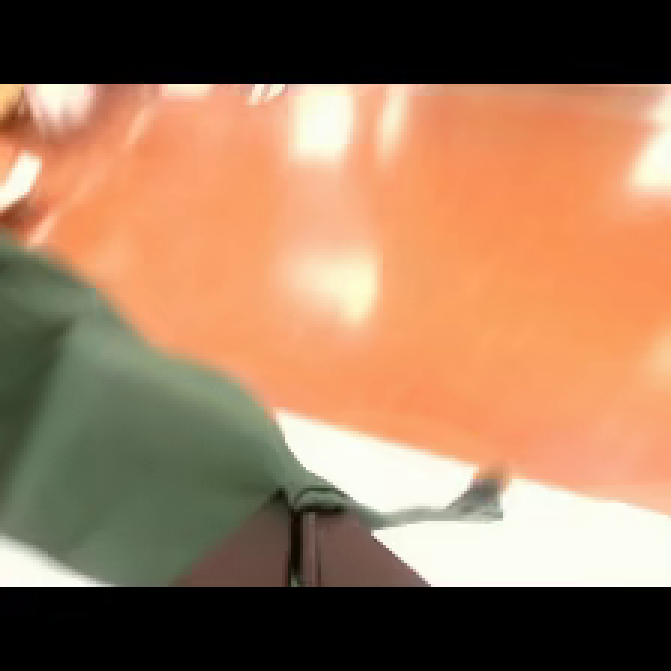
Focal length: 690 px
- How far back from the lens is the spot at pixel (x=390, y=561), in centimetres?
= 14.0
